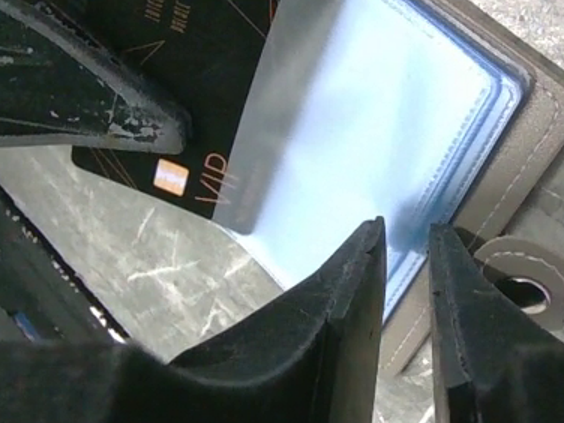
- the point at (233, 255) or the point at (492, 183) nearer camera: The point at (492, 183).
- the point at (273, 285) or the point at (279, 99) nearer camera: The point at (279, 99).
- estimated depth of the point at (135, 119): 17.2 centimeters.
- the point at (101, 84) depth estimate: 16.7 centimeters.
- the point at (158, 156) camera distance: 18.8 centimeters.
